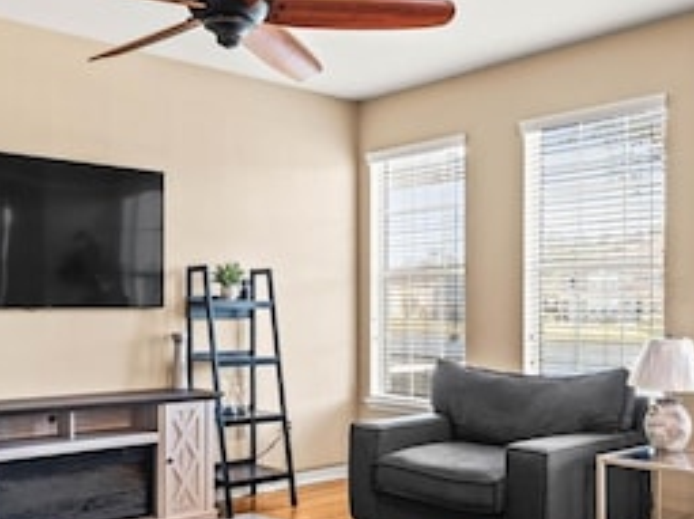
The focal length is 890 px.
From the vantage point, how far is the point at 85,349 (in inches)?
197

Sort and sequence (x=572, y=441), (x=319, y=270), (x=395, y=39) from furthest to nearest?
1. (x=319, y=270)
2. (x=395, y=39)
3. (x=572, y=441)

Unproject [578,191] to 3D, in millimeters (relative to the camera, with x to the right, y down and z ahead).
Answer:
(1334, -386, 5263)

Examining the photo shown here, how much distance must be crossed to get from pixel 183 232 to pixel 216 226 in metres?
0.25

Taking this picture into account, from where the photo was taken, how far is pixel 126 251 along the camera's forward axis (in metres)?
5.15

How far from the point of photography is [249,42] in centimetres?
339

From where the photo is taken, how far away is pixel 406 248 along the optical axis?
20.6 ft

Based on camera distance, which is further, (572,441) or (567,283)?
(567,283)

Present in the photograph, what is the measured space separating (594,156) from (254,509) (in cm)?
287

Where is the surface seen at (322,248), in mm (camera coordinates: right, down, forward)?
(-178, -69, 6274)

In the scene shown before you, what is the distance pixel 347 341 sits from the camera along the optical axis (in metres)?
6.39

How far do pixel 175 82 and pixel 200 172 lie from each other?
22.0 inches

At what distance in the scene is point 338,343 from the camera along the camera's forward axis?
6.33m

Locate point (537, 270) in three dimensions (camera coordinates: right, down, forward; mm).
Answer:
(1147, 73, 5460)

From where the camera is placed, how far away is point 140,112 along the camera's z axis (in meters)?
5.32

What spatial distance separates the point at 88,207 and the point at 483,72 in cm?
259

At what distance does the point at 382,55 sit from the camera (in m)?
5.39

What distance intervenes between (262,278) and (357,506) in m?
1.73

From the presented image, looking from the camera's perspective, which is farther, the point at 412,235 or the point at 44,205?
the point at 412,235

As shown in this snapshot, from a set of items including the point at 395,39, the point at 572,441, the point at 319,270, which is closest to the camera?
the point at 572,441

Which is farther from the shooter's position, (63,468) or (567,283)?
(567,283)

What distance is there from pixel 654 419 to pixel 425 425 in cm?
126

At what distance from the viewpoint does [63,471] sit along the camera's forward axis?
4.45 metres
